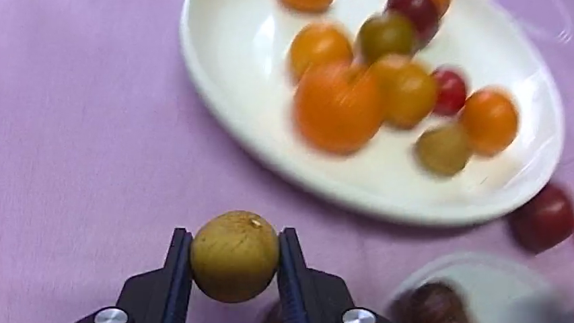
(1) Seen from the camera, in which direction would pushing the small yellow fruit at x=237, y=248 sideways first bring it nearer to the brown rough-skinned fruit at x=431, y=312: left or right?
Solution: right
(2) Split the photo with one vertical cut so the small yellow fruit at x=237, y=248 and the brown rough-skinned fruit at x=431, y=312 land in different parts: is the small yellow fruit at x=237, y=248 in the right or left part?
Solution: left
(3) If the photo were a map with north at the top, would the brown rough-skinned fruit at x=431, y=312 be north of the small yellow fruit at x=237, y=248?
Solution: no
